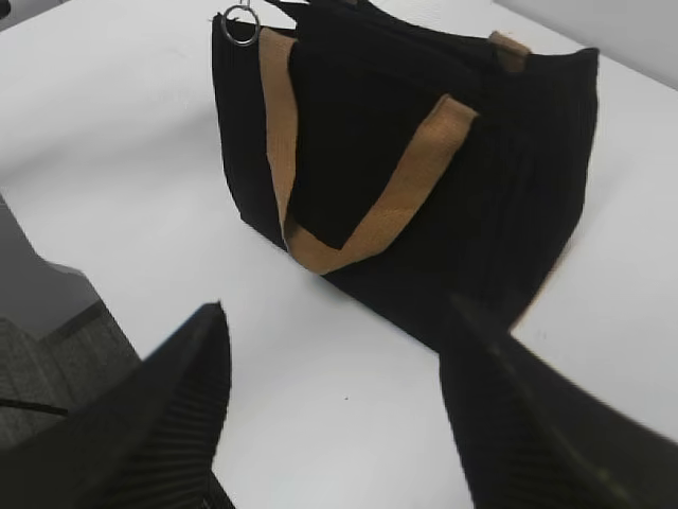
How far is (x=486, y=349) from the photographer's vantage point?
9.4cm

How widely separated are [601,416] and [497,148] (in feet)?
0.70

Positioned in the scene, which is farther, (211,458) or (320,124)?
(320,124)

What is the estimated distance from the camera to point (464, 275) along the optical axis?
1.047 ft

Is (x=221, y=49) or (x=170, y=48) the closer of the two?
(x=221, y=49)

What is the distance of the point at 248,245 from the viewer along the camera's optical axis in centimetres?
46.0

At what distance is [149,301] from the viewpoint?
438 millimetres

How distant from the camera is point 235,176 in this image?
1.404 feet

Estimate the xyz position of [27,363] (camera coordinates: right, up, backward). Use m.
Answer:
(-0.750, -0.305, -1.251)

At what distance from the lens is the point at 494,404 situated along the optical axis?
0.290 ft

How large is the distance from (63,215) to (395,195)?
0.35 meters

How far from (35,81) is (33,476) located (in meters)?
0.68

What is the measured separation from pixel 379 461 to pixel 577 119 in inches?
9.86

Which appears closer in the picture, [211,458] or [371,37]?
[211,458]

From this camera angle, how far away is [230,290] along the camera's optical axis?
436mm

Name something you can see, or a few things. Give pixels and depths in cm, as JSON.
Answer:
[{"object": "floor", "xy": [42, 319], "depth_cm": 116.3}, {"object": "bag", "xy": [360, 127], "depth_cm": 32.9}]

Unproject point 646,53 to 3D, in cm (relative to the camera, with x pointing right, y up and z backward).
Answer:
(32.0, 19.0, -54.9)

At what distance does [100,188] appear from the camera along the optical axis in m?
0.52
